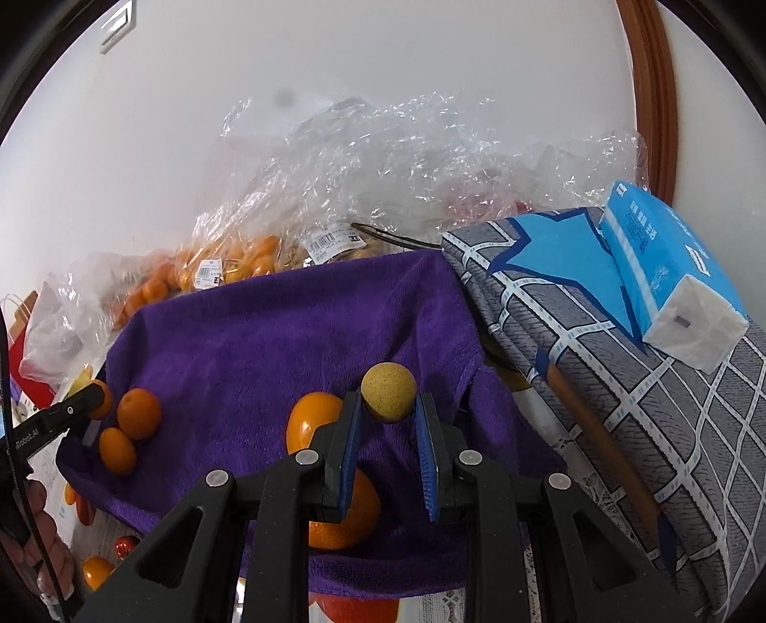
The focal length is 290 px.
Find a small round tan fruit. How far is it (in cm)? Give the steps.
Location: (389, 388)
Endpoints: (388, 362), (388, 423)
Apparent span = 423 − 362 = 61 px
Actual span ≈ 2.5 cm
Distance from the camera = focal length × actual span ÷ apparent span = 290 × 2.5 ÷ 61 = 11.9 cm
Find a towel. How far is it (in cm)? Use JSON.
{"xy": [227, 360], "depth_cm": 21.1}
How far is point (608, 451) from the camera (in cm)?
9.6
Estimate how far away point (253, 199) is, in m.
0.318
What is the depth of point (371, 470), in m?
0.129
